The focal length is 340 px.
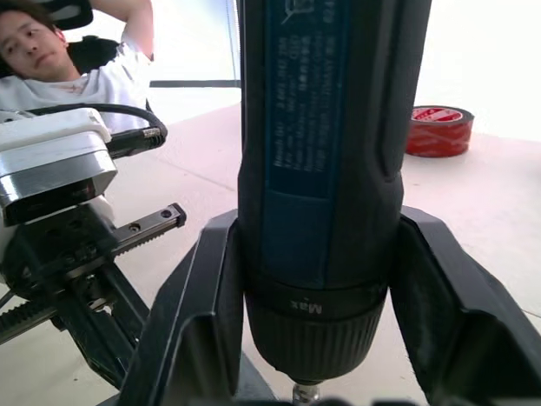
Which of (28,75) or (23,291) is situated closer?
(23,291)

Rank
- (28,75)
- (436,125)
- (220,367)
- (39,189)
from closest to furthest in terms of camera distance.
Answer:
(220,367) → (39,189) → (436,125) → (28,75)

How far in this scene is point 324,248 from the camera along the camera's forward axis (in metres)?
0.071

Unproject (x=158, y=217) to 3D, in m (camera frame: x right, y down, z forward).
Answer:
(-0.062, 0.008, 0.187)

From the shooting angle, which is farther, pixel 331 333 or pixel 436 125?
pixel 436 125

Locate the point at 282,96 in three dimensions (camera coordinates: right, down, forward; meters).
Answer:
(0.002, -0.019, 0.062)

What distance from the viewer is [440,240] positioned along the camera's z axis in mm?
69

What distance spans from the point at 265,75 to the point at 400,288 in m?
0.055

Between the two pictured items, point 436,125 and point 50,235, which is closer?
point 50,235

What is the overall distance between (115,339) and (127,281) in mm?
29

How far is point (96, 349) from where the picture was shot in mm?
137

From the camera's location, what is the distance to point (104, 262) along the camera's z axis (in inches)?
6.22

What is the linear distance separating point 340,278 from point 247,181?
0.096ft

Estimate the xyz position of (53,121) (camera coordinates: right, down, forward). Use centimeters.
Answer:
(-8.3, -3.1, 12.7)

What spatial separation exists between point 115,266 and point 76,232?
24mm

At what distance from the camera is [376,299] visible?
0.265 ft

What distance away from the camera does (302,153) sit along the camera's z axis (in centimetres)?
6.4

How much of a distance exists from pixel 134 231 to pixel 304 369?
4.74 inches

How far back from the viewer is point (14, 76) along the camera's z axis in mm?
893

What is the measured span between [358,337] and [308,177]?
4.5 cm

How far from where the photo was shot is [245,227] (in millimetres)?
78

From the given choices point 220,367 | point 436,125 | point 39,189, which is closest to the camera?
point 220,367

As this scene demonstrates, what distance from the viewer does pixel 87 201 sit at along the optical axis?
6.22 inches
